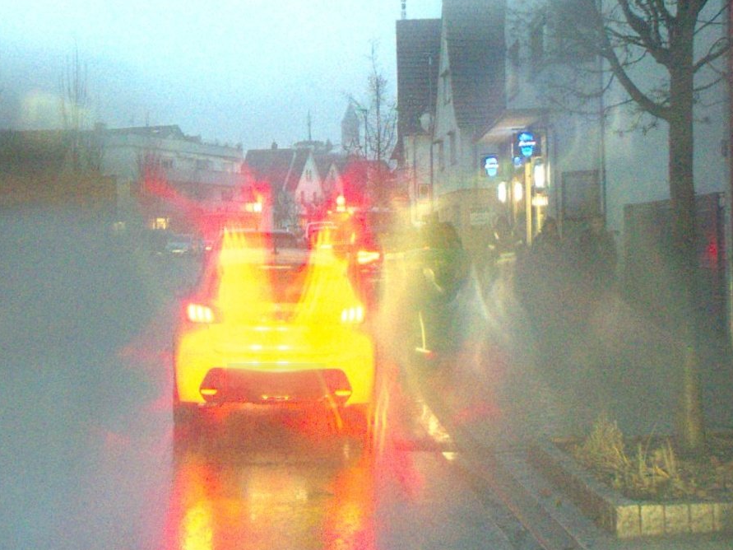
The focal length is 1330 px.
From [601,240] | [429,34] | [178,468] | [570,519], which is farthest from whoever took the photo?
[429,34]

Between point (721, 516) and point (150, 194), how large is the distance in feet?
231

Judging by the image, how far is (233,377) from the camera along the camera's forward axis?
10.4 meters

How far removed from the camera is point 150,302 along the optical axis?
34.5 ft

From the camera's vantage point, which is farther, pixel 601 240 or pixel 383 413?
pixel 601 240

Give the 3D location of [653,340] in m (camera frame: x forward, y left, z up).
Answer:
(17.49, -3.72, -0.81)

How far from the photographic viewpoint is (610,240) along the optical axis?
749 inches

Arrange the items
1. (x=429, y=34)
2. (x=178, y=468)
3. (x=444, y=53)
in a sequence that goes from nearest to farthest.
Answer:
(x=178, y=468) < (x=444, y=53) < (x=429, y=34)

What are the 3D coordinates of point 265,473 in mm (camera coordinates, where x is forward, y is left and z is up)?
(10402, 791, -1476)

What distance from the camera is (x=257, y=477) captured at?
411 inches

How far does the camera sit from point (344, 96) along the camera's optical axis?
3555 centimetres

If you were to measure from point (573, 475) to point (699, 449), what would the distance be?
2.54 ft

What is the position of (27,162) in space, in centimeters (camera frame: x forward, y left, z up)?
(6961, 1798, 569)

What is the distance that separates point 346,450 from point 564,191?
60.3 ft

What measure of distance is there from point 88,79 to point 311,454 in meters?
34.5

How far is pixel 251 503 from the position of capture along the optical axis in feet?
34.0

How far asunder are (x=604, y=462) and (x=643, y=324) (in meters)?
12.4

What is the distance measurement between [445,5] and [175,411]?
4287 centimetres

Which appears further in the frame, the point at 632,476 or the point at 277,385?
the point at 277,385

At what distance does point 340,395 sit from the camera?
34.4 feet

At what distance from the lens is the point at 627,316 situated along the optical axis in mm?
22640

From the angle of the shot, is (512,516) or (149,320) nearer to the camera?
(512,516)

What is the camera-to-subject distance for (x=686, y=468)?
7861 mm
